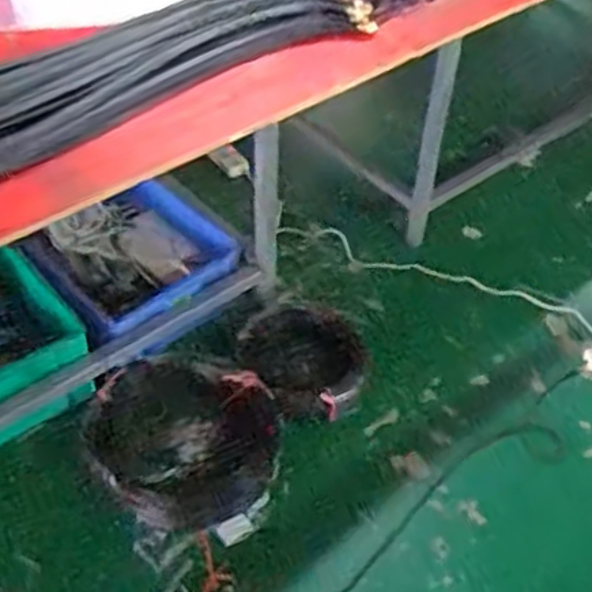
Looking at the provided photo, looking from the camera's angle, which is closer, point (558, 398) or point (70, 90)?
point (70, 90)

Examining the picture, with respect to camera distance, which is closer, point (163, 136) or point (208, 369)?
point (163, 136)

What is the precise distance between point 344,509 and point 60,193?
911 millimetres

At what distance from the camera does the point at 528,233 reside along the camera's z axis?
239.6 cm

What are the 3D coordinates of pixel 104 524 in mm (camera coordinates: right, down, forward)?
(-391, 467, 1690)

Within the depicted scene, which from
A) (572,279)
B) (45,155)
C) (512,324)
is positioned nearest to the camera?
(45,155)

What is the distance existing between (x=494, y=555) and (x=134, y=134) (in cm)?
110.1

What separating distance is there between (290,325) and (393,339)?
0.854ft

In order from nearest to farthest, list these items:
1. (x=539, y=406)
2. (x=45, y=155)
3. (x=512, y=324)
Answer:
(x=45, y=155) < (x=539, y=406) < (x=512, y=324)

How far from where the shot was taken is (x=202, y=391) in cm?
189.4

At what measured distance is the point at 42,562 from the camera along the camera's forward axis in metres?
1.636

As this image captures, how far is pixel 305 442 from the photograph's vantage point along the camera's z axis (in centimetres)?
183.9

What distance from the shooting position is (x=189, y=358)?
1920mm

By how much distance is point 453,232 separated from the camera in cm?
241.5

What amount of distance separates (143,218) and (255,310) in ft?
1.361

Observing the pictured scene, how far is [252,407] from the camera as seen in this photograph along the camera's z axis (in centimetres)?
188.0

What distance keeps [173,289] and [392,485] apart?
2.217ft

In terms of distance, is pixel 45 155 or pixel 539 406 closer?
pixel 45 155

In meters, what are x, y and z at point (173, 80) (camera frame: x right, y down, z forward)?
(-0.233, -0.411, 1.580)

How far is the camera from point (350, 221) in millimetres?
2422

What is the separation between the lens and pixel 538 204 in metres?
2.409

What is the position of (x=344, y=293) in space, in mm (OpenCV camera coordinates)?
(130, -7, 2159)

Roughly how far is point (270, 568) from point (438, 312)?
0.768 meters
